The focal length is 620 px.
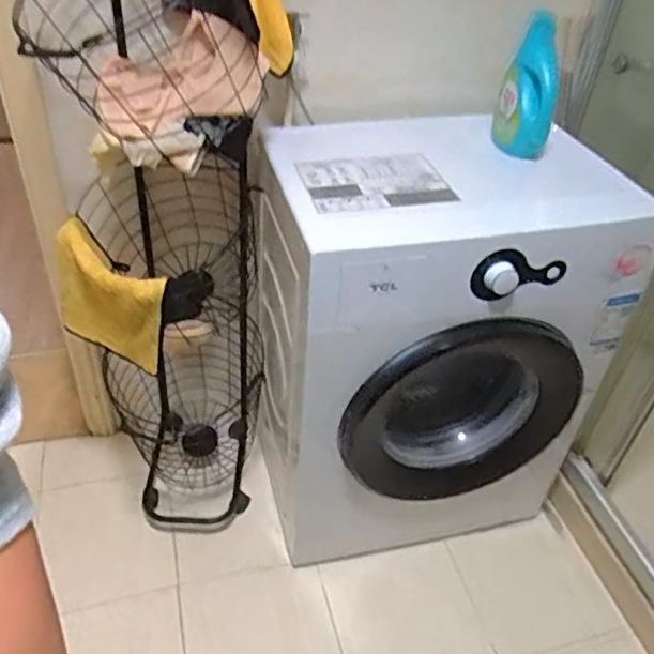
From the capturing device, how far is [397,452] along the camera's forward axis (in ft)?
4.066

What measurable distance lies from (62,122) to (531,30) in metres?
0.880

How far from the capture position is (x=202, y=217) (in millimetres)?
1297

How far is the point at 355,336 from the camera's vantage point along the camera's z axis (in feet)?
3.276

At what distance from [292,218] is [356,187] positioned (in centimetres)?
13.4

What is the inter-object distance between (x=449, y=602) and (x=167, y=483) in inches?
27.05

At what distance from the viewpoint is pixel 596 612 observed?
139.6cm

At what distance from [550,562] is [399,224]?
963 mm

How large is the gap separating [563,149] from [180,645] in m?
1.224

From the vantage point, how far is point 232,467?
61.44 inches

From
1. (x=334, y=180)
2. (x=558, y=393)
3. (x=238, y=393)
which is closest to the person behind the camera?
(x=334, y=180)

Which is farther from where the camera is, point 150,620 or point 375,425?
point 150,620

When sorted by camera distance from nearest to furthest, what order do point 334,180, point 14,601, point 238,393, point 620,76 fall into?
1. point 14,601
2. point 334,180
3. point 620,76
4. point 238,393

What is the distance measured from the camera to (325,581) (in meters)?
1.410

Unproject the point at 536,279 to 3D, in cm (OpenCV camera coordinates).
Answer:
(33.0, -7.6, 99.1)

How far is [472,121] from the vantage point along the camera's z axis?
1.190 meters

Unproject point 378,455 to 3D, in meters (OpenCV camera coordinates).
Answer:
(0.094, 0.238, 1.186)

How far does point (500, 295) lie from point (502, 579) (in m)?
0.776

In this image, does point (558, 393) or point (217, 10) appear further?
point (558, 393)

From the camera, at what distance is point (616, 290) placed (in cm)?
105.3

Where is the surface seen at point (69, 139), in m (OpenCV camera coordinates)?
(-0.496, -0.359, 1.139)

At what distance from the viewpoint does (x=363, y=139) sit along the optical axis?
1.147 metres

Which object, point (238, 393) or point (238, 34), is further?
point (238, 393)
